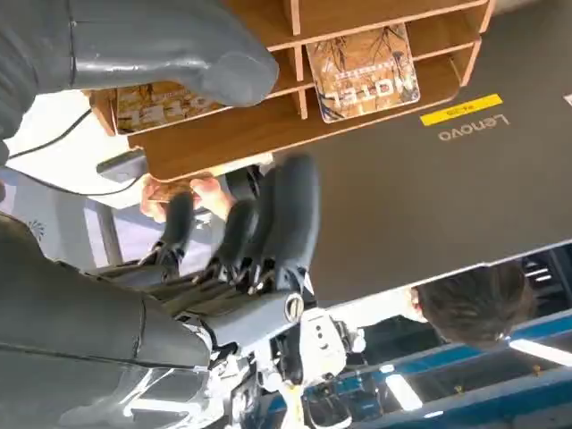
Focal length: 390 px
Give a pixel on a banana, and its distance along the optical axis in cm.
not found

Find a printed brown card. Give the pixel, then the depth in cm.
(x=363, y=72), 21 cm

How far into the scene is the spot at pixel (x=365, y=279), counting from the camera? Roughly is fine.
30 cm

